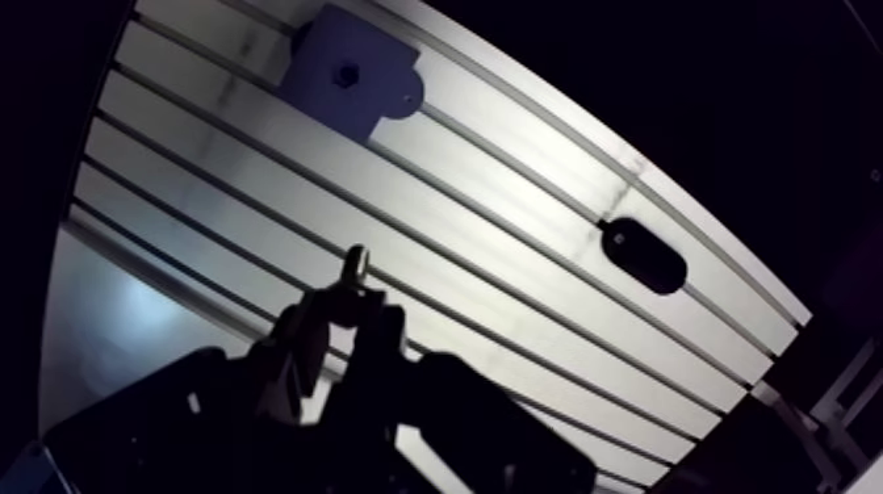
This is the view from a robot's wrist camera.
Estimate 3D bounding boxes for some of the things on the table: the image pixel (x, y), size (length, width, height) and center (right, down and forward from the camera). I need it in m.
1. black oval object: [628, 245], [0.089, 0.042, 0.032], [0.187, 0.006, 0.441] m

